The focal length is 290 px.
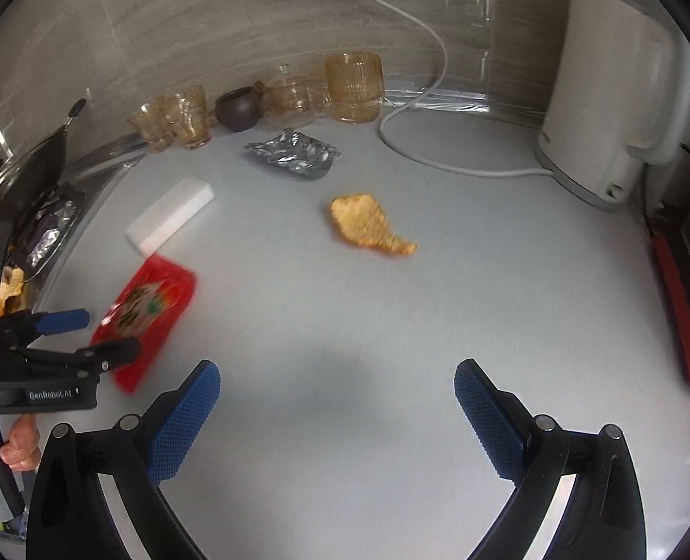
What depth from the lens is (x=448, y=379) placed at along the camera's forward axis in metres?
0.159

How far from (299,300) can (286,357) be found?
0.042 meters

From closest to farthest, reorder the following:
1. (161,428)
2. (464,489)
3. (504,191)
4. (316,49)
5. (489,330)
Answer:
(161,428) → (464,489) → (489,330) → (504,191) → (316,49)

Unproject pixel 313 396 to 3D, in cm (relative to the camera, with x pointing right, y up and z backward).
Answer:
(-1.9, -7.0, -16.1)

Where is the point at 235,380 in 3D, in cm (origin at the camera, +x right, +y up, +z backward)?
(-7.2, -6.6, -17.0)

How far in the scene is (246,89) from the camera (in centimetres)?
34.4

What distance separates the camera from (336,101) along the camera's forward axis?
32.2 centimetres

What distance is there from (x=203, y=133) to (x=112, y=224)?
0.630ft

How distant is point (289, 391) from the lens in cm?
16.4

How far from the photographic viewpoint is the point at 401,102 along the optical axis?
351mm

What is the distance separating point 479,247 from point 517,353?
0.292 ft

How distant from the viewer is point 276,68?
1.087 feet

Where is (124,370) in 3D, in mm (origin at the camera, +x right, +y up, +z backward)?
(-176, -72, -169)

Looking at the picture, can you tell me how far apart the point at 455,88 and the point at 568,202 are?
231 mm

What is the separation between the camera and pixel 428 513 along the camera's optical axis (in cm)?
11.5

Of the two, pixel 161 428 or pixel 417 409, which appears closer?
pixel 161 428

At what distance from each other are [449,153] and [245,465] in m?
0.342

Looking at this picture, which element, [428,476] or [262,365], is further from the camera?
[262,365]

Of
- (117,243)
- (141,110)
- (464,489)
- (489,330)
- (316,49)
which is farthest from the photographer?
(141,110)

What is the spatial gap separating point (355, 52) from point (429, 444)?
41.9cm

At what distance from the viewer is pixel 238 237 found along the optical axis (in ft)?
0.791

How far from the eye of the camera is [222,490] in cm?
12.9

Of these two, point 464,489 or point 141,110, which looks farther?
point 141,110
